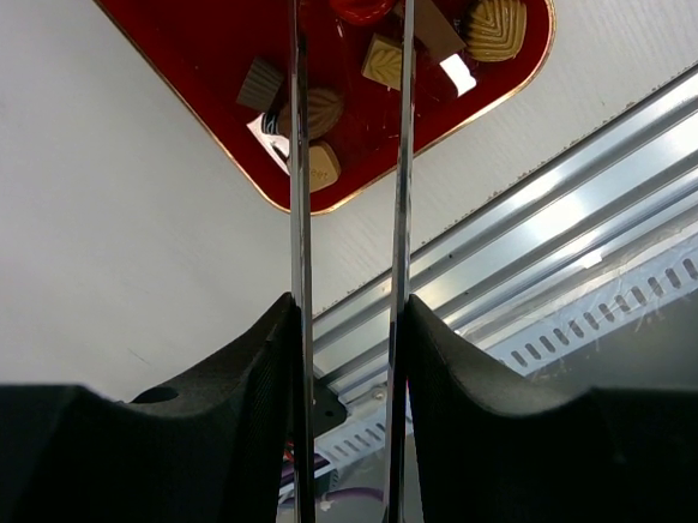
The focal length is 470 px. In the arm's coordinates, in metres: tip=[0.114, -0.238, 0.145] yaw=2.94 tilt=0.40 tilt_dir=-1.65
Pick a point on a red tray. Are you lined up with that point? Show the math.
Red tray: pixel (192, 16)
Spot straight below the gripper: (361, 184)
Offset right in the image: about -0.084 m
Offset up in the image: about 0.081 m
Image right, in the arm's axes = (cos(yaw), sin(yaw)) = (cos(2.94), sin(2.94)) = (-0.980, 0.200)
Image up, in the arm's axes = (-sin(yaw), cos(yaw)) = (-0.200, -0.980)
Move = offset right * image right + offset up * image up = -0.084 * (-0.980, 0.200) + 0.081 * (-0.200, -0.980) = (0.066, -0.096) m
Target = tip + move = (0.114, -0.238) + (0.066, -0.096) = (0.180, -0.334) m
Distance to move = sqrt(0.066^2 + (-0.096)^2) = 0.116 m
Lined up (within 0.02 m)? 0.116 >= 0.02, so no
